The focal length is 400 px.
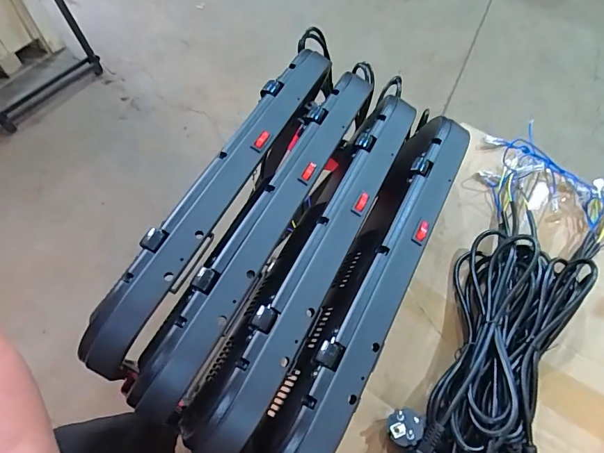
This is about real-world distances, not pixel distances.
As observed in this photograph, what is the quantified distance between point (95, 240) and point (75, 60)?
0.942 meters

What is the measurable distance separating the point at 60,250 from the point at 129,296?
1.441 m

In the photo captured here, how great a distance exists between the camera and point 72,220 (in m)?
1.591

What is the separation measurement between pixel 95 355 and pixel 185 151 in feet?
4.720

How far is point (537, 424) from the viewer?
44.5 cm

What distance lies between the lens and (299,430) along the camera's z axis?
1.098ft

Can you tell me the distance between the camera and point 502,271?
0.483 meters

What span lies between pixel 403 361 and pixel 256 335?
8.02 inches

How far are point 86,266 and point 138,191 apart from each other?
0.358 metres

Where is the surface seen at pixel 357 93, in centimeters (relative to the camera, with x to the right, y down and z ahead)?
(6.7, -16.2, 48.4)

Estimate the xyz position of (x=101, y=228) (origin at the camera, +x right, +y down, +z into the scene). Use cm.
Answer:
(-79.5, 1.0, 158.3)

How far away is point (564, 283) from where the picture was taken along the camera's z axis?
19.45 inches

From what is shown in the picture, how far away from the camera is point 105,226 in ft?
5.181

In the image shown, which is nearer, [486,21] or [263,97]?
[263,97]

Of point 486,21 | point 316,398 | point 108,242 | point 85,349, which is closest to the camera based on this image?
point 316,398

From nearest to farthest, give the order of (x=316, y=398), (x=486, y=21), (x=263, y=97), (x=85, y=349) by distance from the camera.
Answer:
(x=316, y=398) → (x=85, y=349) → (x=263, y=97) → (x=486, y=21)

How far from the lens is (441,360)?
47.4 cm

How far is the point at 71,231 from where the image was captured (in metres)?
1.586

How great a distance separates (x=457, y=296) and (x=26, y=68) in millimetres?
2194

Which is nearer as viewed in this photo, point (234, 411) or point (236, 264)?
point (234, 411)

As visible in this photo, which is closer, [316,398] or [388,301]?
[316,398]

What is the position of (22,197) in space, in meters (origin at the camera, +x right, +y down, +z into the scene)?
(-1.134, -0.117, 1.618)

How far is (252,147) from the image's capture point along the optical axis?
448mm
